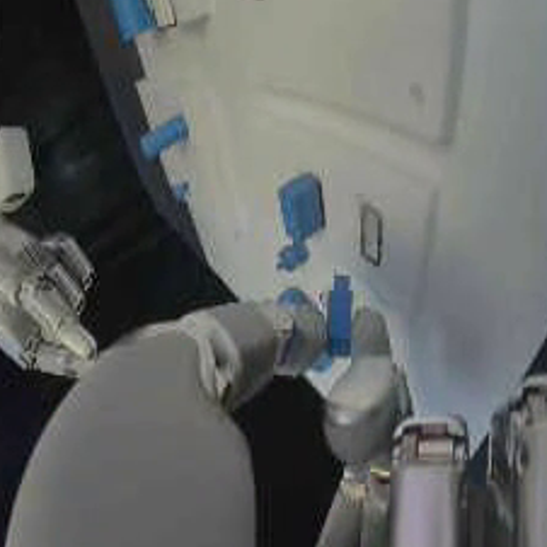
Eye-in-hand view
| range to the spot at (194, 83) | 0.223 m |
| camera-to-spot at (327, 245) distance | 0.176 m |
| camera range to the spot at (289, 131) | 0.158 m |
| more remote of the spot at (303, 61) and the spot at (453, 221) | the spot at (303, 61) |
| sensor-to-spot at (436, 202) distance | 0.103 m |
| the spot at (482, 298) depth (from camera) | 0.101 m |
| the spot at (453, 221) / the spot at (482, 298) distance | 0.024 m |
